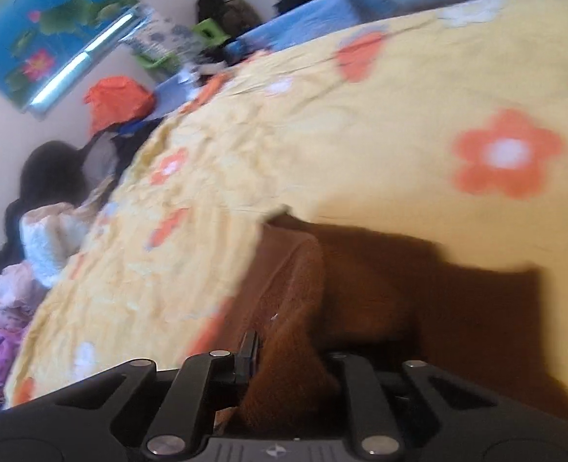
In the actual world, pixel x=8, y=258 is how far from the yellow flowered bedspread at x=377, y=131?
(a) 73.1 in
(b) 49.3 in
b
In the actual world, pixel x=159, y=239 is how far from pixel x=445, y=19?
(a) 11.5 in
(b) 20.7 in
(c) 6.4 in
b
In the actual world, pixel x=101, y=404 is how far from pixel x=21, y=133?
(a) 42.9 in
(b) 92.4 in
b
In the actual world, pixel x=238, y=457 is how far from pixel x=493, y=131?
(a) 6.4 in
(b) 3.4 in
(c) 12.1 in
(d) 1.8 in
c
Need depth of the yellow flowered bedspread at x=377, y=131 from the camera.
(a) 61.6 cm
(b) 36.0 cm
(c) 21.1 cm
b
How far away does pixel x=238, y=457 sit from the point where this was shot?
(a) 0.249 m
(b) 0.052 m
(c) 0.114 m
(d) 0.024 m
b
